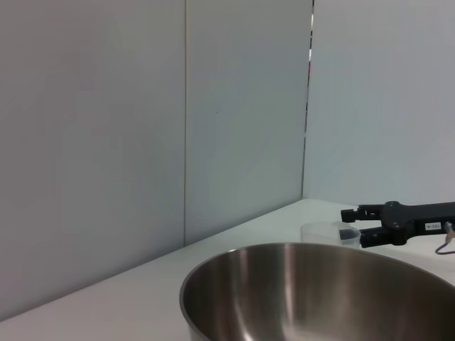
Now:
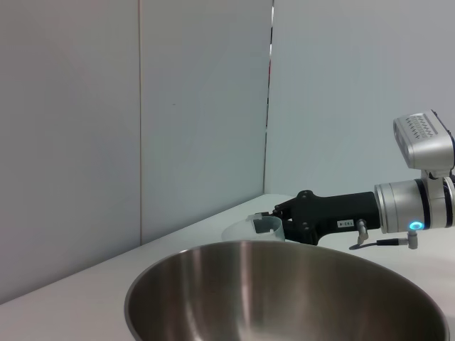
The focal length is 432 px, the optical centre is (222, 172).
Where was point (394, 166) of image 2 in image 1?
[436, 173]
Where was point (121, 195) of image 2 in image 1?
[167, 197]
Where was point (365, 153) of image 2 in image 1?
[406, 160]
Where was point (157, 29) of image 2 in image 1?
[204, 40]
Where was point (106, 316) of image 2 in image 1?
[157, 310]
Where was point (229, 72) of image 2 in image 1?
[270, 79]
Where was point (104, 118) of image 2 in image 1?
[154, 125]
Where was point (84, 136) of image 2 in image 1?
[136, 141]
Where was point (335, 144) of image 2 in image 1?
[375, 150]
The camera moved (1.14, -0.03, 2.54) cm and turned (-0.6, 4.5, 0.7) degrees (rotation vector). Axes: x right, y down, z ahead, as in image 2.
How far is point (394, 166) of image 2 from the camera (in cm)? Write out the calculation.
In image 1: (436, 173)
Lens distortion: small
Without the rotation = (436, 173) rotated by (0.6, -4.5, -0.7) degrees = (395, 166)
Parallax in x = 395 − 394 = 1 px, too small to triangulate
Estimated depth ≈ 83.8 cm
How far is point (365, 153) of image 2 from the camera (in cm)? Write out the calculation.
In image 1: (406, 160)
Lens distortion: small
Without the rotation = (406, 160) rotated by (0.6, -4.5, -0.7) degrees = (367, 154)
Parallax in x = 367 − 365 = 2 px, too small to triangulate
Estimated depth ≈ 86.2 cm
